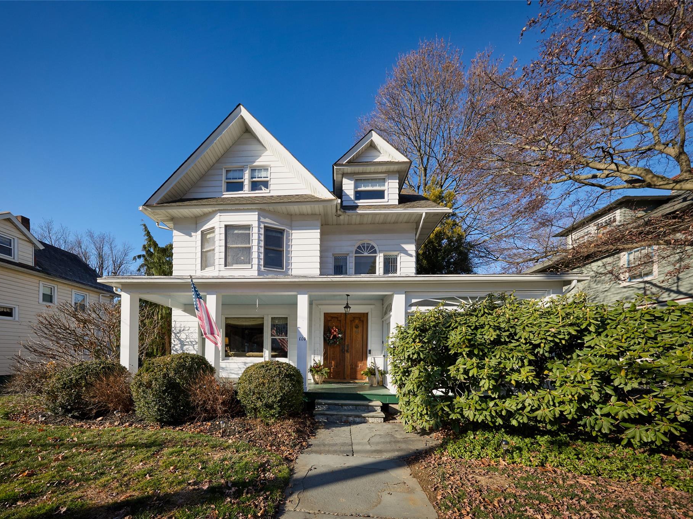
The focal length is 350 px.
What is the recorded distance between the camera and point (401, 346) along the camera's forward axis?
734 centimetres

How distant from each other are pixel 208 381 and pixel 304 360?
8.01 feet

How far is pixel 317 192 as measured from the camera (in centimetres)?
1163

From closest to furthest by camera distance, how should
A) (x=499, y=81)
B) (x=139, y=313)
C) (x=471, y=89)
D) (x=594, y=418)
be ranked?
(x=594, y=418)
(x=499, y=81)
(x=139, y=313)
(x=471, y=89)

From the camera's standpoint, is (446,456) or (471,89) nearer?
(446,456)

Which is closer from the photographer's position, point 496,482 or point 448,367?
point 496,482

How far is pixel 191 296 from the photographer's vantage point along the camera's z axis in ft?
34.1

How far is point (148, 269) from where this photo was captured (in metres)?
15.7

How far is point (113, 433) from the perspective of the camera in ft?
21.6

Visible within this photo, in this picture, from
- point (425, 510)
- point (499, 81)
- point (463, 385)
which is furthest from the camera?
point (499, 81)

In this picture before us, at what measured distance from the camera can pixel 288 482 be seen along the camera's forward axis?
16.5 ft

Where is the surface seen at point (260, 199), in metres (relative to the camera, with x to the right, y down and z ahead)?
(-2.89, -2.03, 11.44)

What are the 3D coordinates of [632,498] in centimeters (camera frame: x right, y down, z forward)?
(365, 307, 465)

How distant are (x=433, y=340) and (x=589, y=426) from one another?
2.67m

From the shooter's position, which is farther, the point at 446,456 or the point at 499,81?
the point at 499,81

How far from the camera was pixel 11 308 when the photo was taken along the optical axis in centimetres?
1417

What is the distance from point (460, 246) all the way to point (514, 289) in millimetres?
8422

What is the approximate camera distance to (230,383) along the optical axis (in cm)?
836

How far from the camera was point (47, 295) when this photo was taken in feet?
53.7

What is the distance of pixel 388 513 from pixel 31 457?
5.65 meters

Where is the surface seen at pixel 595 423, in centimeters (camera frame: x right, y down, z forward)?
(386, 256, 562)

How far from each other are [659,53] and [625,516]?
9.17m

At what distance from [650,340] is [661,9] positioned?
6400 mm
